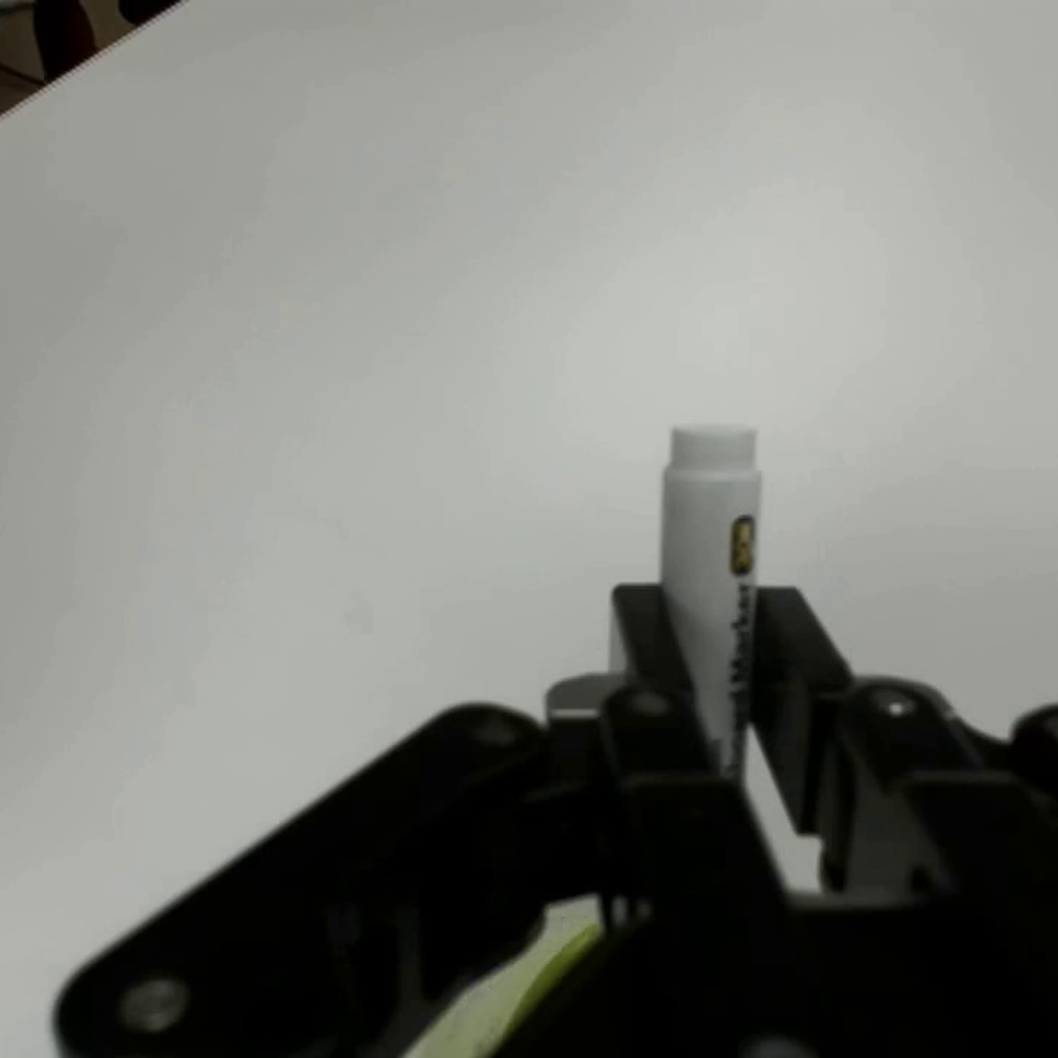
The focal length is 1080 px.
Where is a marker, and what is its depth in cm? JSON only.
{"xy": [713, 479], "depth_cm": 15.8}
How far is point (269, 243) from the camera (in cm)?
35.5
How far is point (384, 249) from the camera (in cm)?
36.4
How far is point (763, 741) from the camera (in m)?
0.16
